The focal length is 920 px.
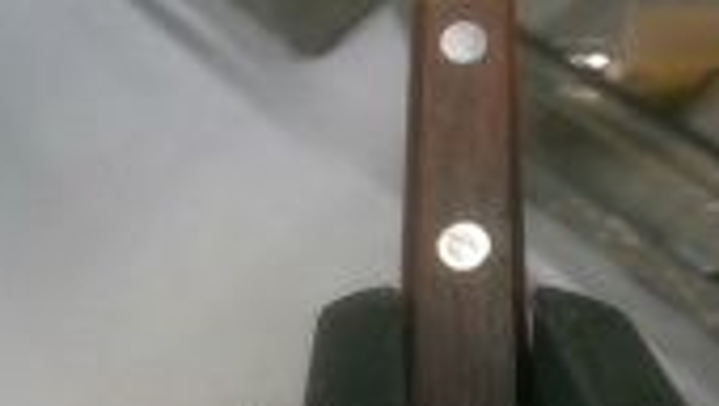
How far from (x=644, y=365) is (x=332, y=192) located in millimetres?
214

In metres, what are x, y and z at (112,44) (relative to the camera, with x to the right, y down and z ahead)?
(-0.094, -0.060, 0.363)

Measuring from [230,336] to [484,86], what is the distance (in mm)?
188

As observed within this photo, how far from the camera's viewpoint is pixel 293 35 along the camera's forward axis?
1.042ft

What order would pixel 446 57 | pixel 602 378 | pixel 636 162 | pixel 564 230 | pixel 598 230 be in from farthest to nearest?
pixel 564 230 > pixel 598 230 > pixel 636 162 > pixel 446 57 > pixel 602 378

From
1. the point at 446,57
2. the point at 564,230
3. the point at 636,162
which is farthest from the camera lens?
the point at 564,230

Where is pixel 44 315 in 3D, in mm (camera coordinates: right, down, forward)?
(-100, 36, 294)

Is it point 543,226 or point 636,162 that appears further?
point 543,226

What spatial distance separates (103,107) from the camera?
34.3 cm

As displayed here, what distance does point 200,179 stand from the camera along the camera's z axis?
30.8cm

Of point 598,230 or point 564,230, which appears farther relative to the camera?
point 564,230

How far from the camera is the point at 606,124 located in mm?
193

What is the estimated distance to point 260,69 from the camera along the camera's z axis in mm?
332

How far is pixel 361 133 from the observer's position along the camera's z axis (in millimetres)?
300

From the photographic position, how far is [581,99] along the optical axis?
194mm

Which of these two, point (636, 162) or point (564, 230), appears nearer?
point (636, 162)

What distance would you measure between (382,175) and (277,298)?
51 millimetres

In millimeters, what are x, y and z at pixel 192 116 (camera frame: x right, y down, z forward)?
(-58, -29, 327)

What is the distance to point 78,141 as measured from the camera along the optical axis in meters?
0.336

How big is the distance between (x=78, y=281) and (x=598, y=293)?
164 millimetres

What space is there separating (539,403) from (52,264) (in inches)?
9.86

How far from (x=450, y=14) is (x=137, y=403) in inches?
7.76

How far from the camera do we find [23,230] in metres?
0.319
